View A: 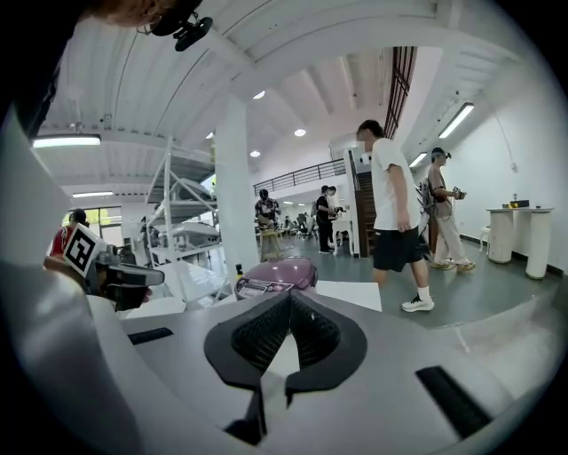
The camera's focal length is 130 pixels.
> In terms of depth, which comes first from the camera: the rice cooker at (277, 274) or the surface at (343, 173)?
the rice cooker at (277, 274)
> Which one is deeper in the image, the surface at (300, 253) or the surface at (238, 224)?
the surface at (300, 253)
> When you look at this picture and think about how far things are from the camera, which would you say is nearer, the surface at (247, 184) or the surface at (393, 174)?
the surface at (393, 174)
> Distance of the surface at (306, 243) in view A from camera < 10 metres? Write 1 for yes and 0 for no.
1
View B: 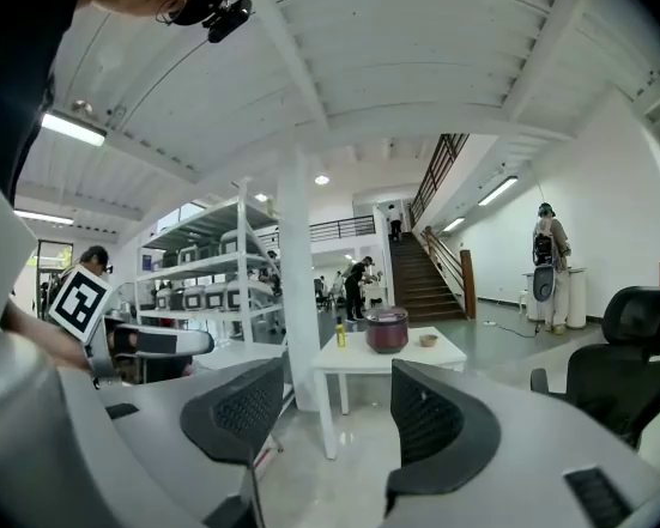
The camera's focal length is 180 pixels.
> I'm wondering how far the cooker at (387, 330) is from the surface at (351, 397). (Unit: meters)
1.24 metres
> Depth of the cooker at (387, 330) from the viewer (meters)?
0.85 metres
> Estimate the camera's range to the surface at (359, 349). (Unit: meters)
1.03 metres
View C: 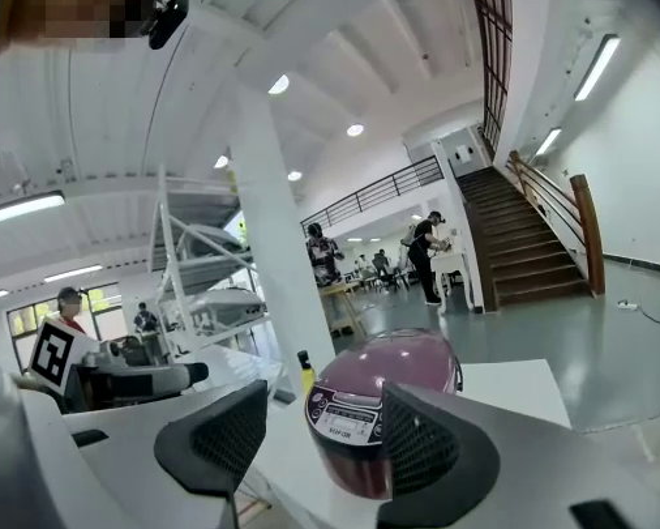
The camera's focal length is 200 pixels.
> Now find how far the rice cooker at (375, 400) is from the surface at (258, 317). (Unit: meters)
1.09 metres
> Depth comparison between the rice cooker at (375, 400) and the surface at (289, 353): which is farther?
the surface at (289, 353)
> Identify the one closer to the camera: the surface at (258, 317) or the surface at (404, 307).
the surface at (258, 317)
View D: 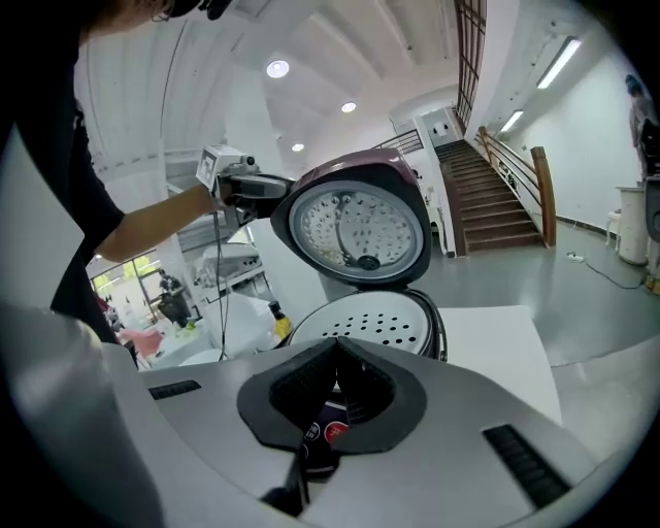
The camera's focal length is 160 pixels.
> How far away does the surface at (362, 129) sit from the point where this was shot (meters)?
5.30 metres
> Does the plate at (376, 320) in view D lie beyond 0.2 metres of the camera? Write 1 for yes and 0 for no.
1
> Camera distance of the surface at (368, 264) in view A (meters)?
2.09 metres
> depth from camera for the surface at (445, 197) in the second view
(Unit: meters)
3.41 metres
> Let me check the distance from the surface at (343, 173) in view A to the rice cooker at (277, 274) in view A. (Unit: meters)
6.82 metres
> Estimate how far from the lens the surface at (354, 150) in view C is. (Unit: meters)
6.95 metres
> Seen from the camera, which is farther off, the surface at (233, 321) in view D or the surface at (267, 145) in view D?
the surface at (233, 321) in view D
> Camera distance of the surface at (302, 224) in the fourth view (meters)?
0.26 metres
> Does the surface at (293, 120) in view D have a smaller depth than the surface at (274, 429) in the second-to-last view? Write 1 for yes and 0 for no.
0
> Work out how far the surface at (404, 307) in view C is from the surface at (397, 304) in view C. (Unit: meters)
0.35 metres
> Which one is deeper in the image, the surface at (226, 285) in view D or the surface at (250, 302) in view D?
the surface at (250, 302) in view D
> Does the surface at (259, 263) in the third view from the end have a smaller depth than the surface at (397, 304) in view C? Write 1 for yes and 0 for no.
1
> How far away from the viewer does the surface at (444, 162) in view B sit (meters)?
3.30 metres
